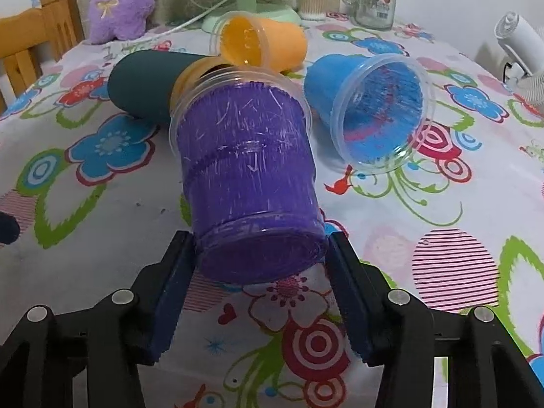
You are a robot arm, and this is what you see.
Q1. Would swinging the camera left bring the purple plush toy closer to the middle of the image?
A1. Yes.

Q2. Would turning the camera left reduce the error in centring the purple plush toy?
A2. Yes.

